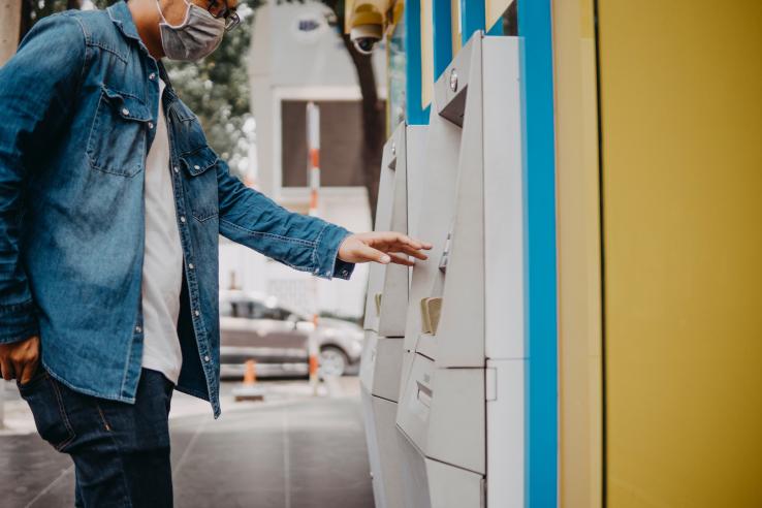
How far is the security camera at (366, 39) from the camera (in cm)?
561.7
